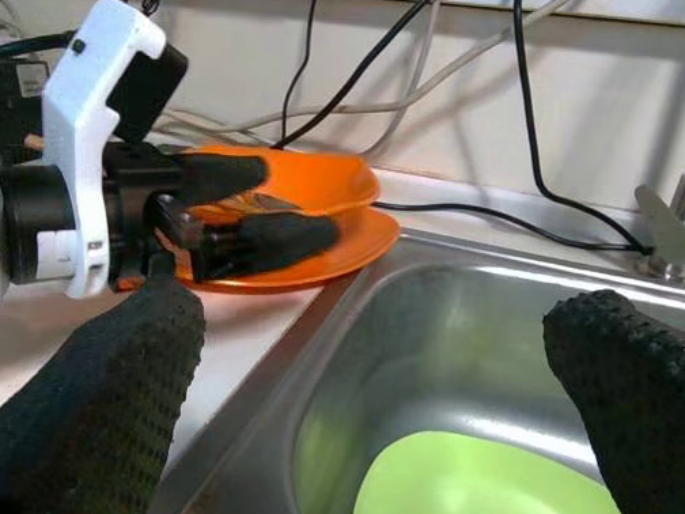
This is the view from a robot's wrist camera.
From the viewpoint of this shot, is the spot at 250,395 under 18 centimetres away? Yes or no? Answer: no
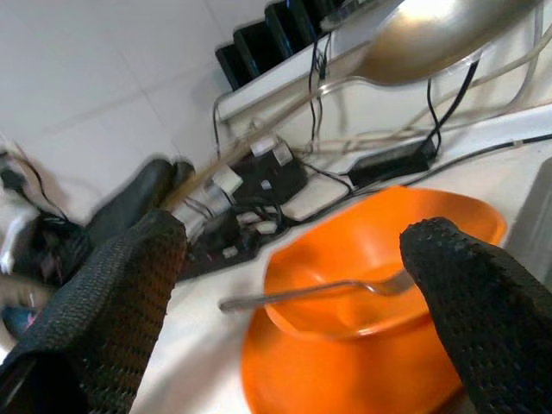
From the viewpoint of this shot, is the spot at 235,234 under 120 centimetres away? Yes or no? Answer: yes
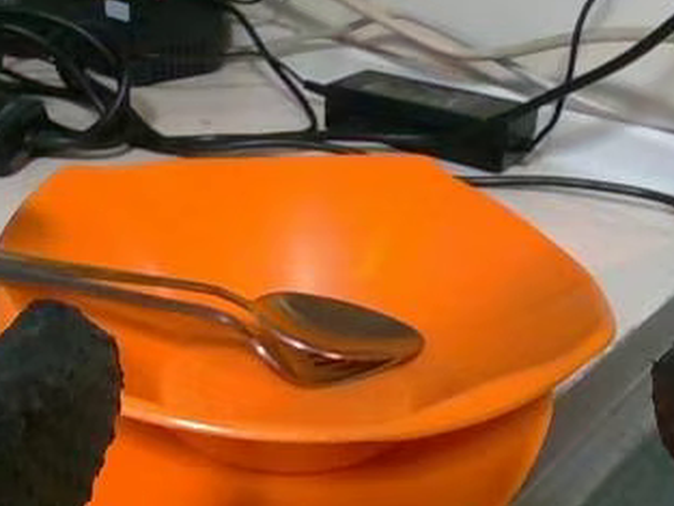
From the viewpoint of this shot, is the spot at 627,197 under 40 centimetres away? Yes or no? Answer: no
